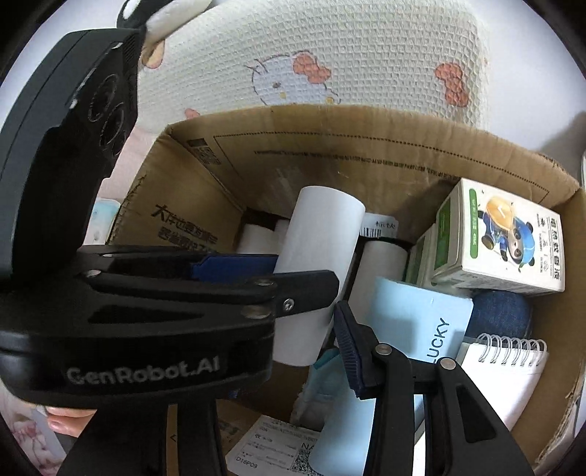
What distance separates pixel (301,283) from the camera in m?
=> 0.093 m.
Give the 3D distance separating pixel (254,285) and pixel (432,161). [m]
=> 0.104 m.
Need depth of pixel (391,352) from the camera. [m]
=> 0.072 m.
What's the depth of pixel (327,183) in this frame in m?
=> 0.145 m.
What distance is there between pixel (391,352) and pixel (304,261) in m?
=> 0.061 m.
